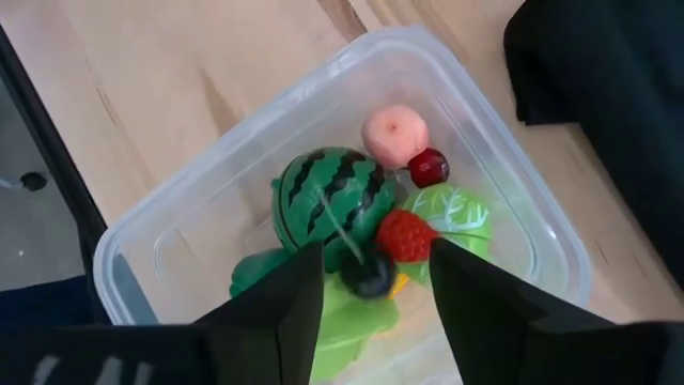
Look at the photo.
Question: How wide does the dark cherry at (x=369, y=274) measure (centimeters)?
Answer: Approx. 2.4 cm.

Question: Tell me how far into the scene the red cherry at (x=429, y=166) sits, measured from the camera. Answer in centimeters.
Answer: Approx. 18.0 cm.

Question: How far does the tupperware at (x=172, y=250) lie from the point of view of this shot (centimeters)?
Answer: Approx. 22.7 cm.

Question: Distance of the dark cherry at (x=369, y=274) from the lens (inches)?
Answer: Approx. 5.6 in.

